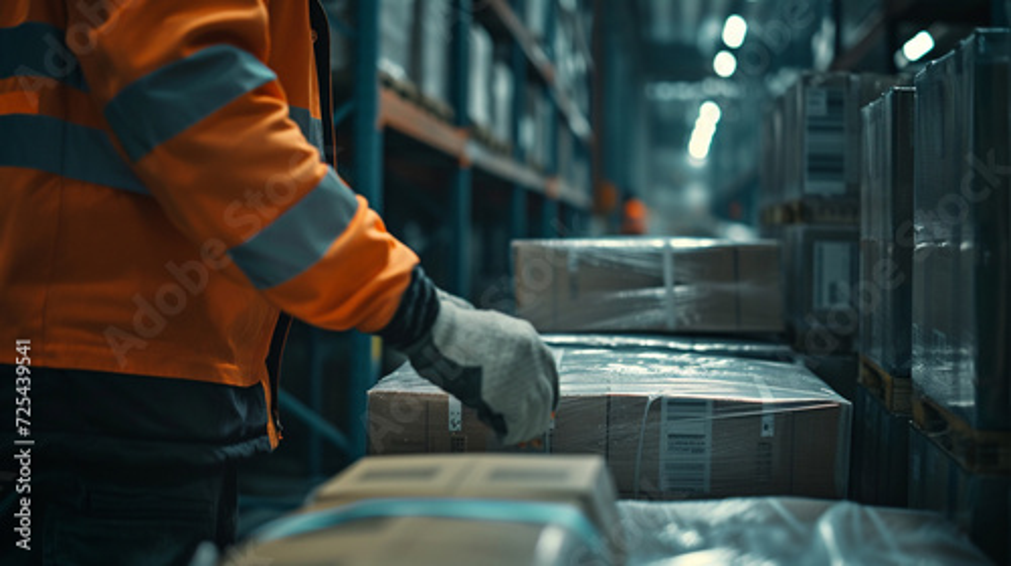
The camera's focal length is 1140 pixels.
Input: Work out which of the spot at [573, 437] and the gray work glove at [490, 368] is closer to the camera. Answer in a sentence.
Output: Looking at the spot at [573, 437] and the gray work glove at [490, 368], what sits nearer the lens is the gray work glove at [490, 368].
Input: How far away from the viewer does the spot at [334, 231] sit? Answer in a sentence.
Output: The spot at [334, 231] has a depth from the camera of 98.5cm.
Input: What's the distance to the spot at [187, 429] from the camera position? Answer in a sentence.
Output: Looking through the camera, the spot at [187, 429] is about 110.7cm away.
Input: Compute the depth of the spot at [989, 215] in camera coordinates. Answer in a sentence.
Output: Looking through the camera, the spot at [989, 215] is about 102.3cm away.
